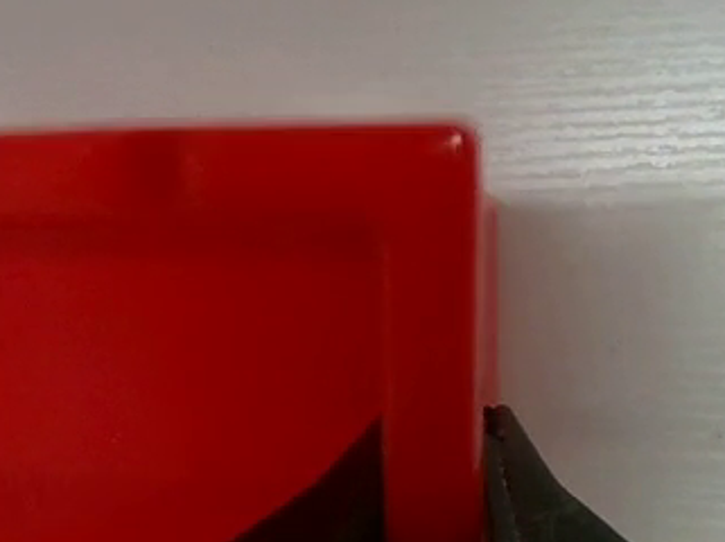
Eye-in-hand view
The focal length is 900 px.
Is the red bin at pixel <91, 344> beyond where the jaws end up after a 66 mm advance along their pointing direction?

no

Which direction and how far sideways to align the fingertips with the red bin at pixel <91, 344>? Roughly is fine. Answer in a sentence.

To be in line with the red bin at pixel <91, 344>, the fingertips should slide 3 in left.

